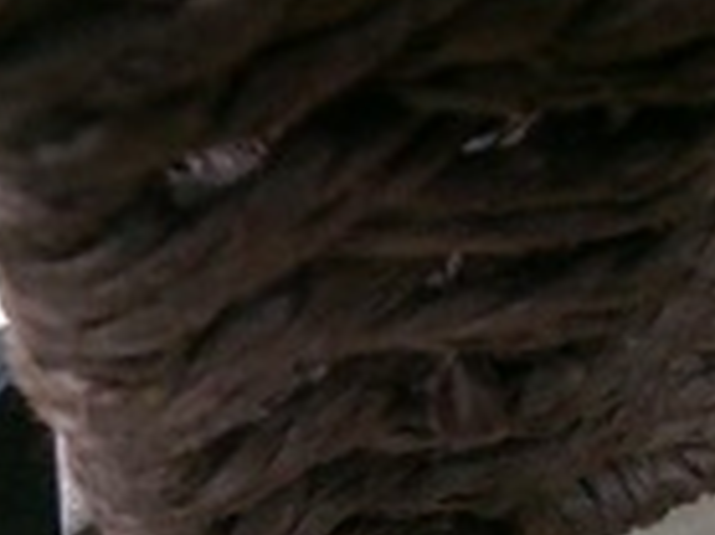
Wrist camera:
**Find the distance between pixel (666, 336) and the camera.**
Roughly 64 millimetres.

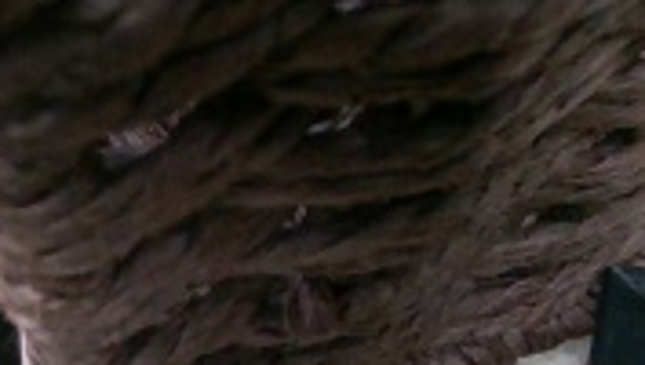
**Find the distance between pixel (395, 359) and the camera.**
Roughly 80 millimetres.

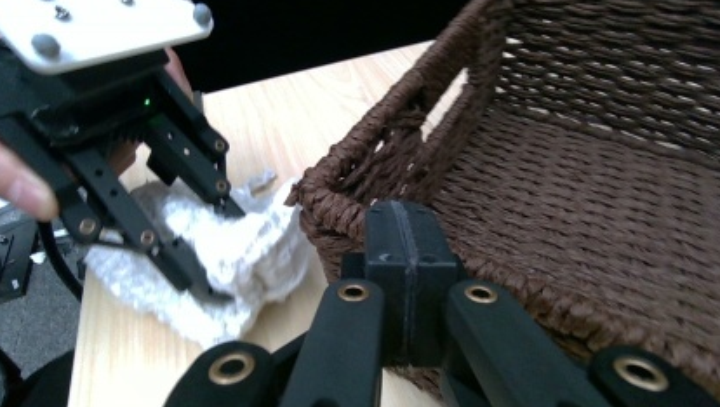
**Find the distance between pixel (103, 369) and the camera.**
Roughly 207 millimetres.

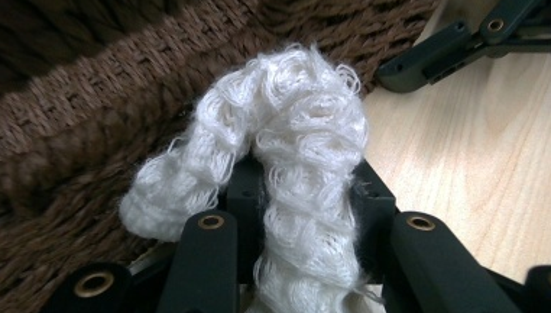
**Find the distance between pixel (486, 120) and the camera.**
Roughly 156 millimetres.

